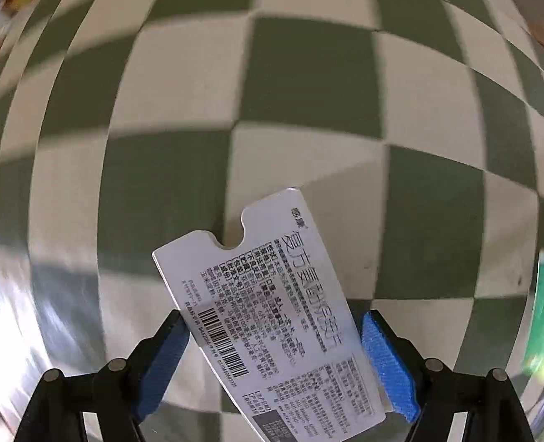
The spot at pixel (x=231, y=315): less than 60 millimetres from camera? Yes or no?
No.
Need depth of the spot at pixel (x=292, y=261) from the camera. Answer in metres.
0.111
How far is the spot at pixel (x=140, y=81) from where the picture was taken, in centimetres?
13.7
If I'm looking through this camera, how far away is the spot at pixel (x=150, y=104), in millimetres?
137
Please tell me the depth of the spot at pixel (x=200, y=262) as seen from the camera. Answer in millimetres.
112
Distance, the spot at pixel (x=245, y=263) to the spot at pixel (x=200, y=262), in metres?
0.021
